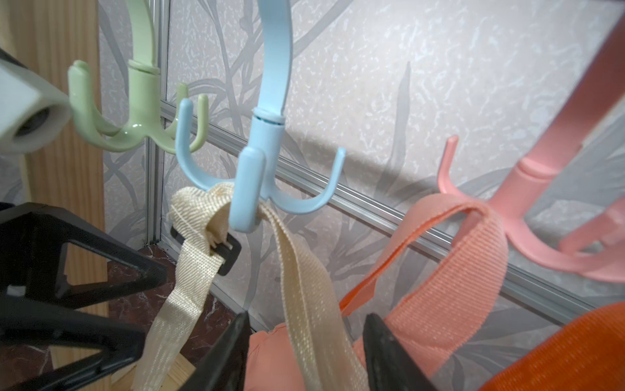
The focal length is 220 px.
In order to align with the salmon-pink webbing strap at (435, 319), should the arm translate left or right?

Right

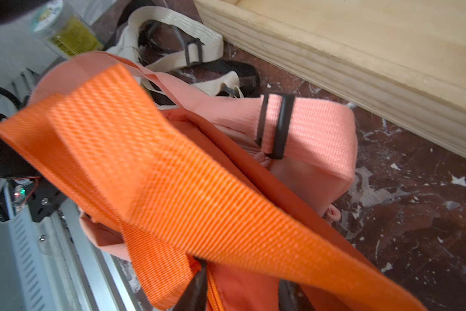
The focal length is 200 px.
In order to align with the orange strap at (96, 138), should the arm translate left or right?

Left

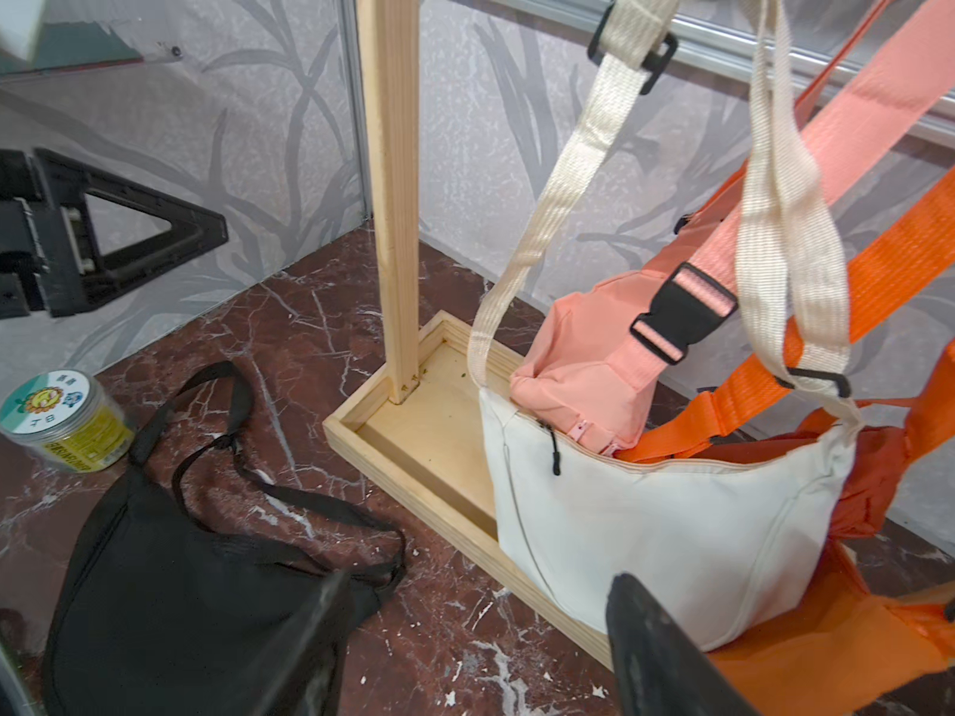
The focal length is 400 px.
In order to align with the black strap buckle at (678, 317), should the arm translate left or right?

Right

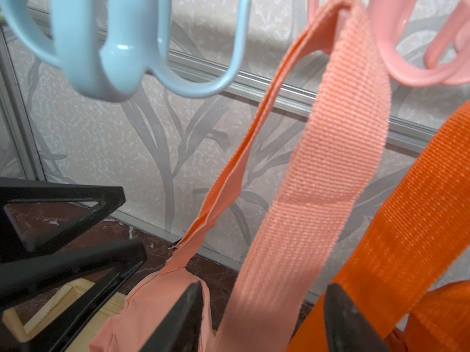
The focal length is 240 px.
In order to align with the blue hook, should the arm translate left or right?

Left

